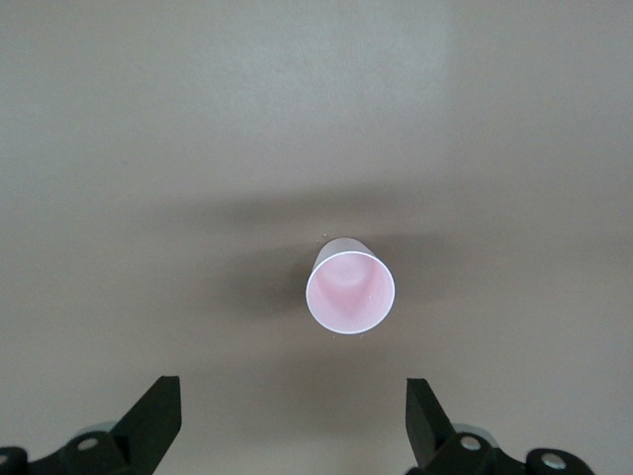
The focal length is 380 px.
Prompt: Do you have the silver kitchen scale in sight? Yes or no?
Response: no

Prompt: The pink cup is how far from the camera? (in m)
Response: about 0.408m

